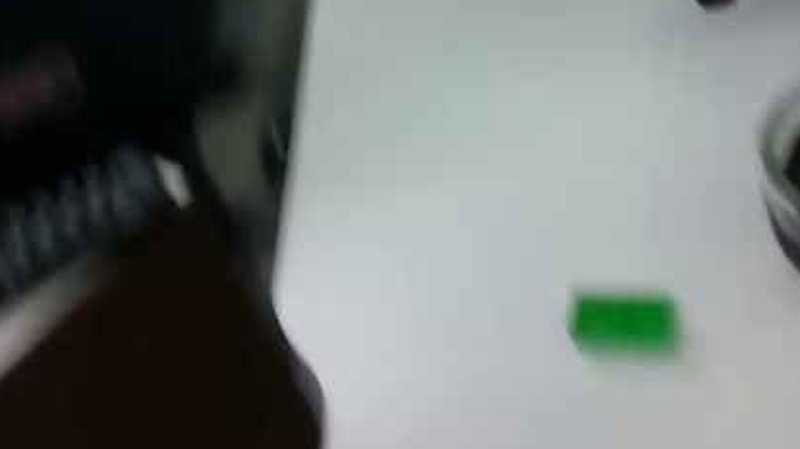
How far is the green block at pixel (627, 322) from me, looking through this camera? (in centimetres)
37.7 centimetres.
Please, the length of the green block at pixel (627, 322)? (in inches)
1.4 inches.
